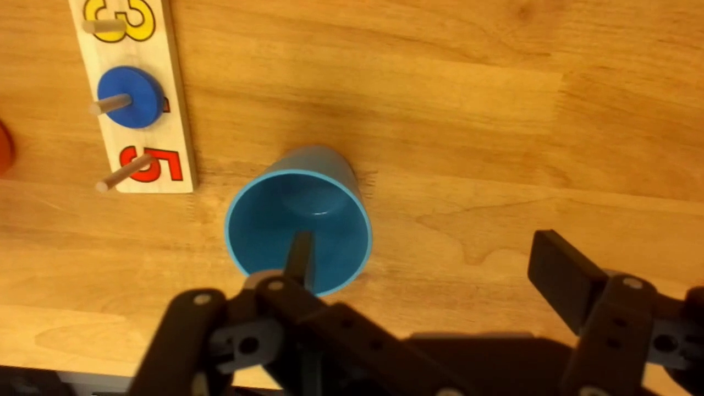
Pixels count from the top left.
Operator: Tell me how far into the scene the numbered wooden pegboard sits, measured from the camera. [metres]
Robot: About 0.249m from the camera.
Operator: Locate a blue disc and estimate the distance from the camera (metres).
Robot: (x=145, y=102), 0.251m
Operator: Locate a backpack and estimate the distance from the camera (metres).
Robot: I can't tell, because I don't see any backpack.
